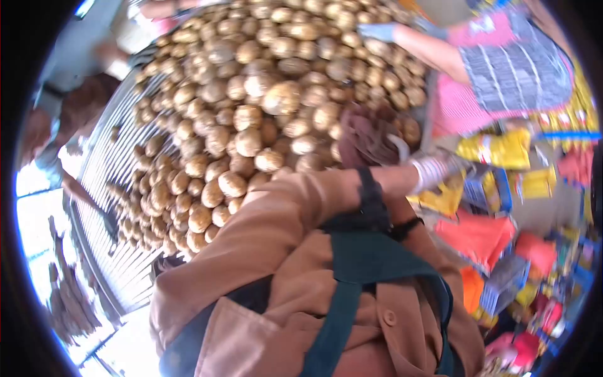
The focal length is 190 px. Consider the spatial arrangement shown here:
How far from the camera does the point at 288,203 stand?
0.841ft

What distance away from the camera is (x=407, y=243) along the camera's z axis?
0.327 metres

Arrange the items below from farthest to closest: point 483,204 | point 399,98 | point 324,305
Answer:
point 483,204 → point 399,98 → point 324,305

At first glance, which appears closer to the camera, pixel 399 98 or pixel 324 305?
pixel 324 305

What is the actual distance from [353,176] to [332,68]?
329 millimetres

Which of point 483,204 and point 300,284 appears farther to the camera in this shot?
point 483,204

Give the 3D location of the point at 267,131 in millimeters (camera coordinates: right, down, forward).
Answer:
(-111, -139, 453)

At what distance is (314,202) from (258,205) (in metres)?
0.079

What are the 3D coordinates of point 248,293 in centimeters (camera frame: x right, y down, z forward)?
(-5.9, 9.6, 15.1)

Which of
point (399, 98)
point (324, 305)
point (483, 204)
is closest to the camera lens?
point (324, 305)

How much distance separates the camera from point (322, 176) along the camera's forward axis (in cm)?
28.1

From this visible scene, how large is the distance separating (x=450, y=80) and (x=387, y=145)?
333 mm

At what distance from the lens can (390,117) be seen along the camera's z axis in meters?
0.443

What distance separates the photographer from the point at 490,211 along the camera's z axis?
3.321 feet

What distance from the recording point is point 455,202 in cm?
60.3

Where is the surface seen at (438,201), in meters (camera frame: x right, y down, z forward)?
(0.858, 0.089, 1.122)

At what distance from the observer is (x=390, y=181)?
0.972 feet

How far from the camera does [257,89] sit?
14.52 inches

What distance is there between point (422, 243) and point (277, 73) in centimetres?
51.5

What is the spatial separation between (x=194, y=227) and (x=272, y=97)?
0.364 m

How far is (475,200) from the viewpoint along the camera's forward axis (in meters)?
1.175

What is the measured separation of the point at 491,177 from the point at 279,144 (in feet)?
5.031
